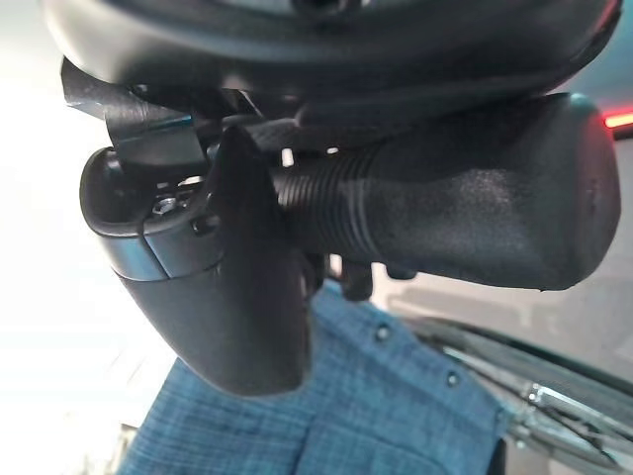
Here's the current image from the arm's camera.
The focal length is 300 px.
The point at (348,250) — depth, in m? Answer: Roughly 0.073m.
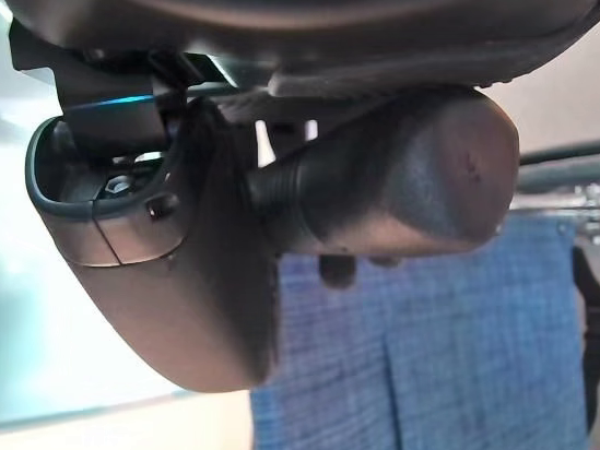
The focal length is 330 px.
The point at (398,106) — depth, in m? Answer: Roughly 0.063m.
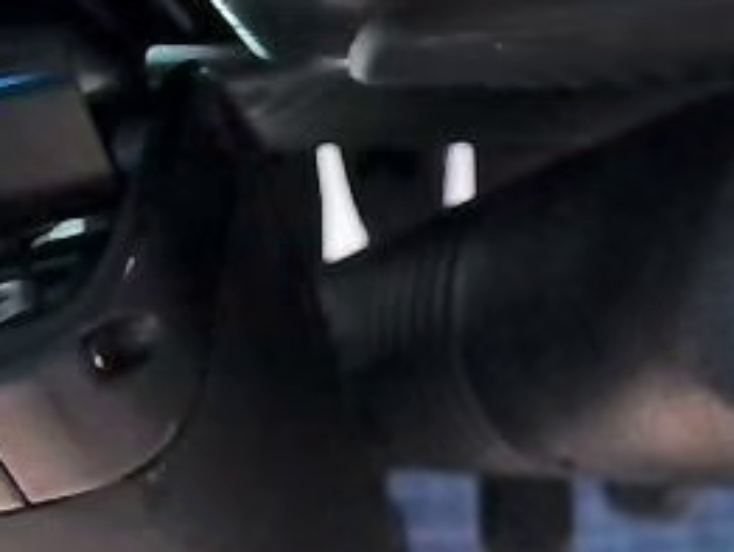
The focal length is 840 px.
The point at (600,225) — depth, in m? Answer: Roughly 0.072m.
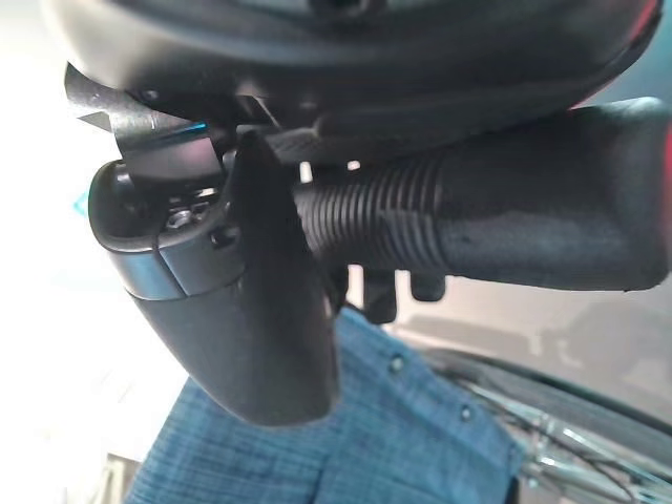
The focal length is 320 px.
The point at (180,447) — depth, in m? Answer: Roughly 0.135m.
